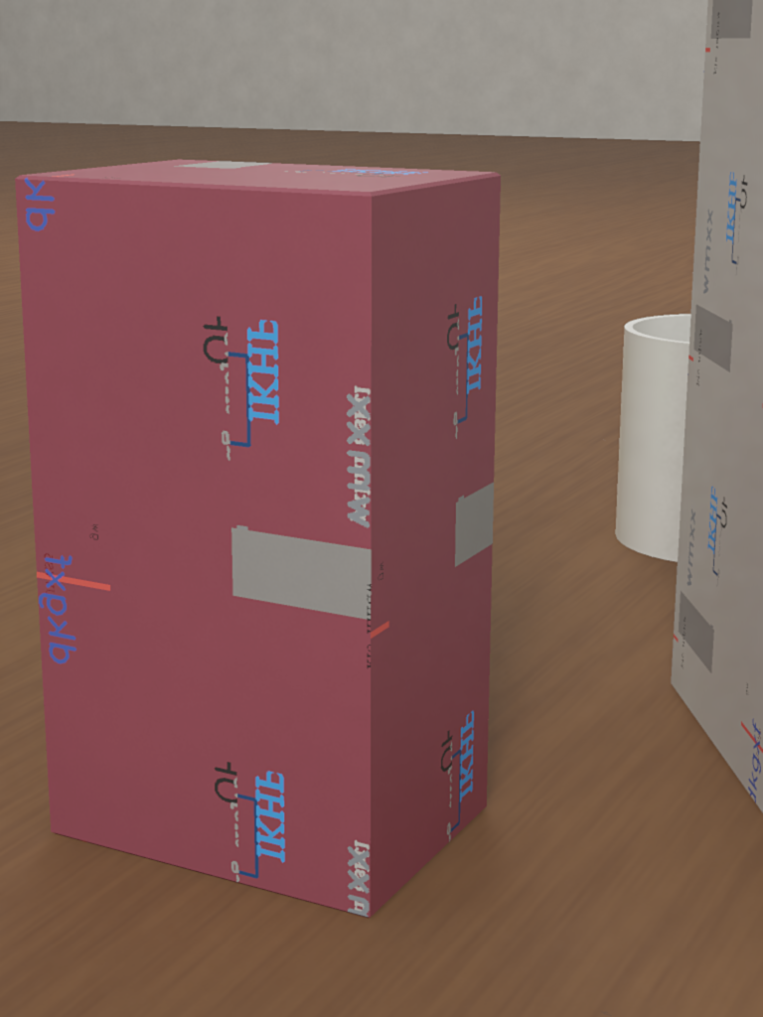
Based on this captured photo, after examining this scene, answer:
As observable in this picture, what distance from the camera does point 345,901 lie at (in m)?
0.382

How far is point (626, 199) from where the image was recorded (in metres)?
2.205

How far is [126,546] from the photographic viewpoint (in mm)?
387

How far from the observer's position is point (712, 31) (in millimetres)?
462

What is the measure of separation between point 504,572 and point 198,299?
0.293 m

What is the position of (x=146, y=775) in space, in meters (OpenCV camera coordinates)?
(-0.057, 0.065, 0.401)

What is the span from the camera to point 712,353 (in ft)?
1.537

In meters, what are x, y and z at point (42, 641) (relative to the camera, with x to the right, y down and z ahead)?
(-0.083, 0.033, 0.407)

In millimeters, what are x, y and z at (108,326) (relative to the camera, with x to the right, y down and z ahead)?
(-62, -41, 375)

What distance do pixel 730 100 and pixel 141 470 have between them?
0.632 feet

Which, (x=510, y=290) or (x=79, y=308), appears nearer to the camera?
(x=79, y=308)

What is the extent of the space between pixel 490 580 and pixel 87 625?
10.1cm

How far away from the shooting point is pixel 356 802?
0.374 metres

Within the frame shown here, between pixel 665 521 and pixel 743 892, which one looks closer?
pixel 743 892

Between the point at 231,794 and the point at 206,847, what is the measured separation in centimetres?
1.8

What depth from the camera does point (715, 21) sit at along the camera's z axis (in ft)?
1.505

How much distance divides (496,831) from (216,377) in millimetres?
142

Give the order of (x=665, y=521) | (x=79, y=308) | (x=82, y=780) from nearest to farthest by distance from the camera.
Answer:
(x=79, y=308), (x=82, y=780), (x=665, y=521)

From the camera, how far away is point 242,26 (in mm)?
4038

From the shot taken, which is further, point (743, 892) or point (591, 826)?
point (591, 826)

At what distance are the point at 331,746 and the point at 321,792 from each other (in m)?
0.012

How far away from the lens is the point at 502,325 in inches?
47.15

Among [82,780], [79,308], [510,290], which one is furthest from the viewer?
[510,290]
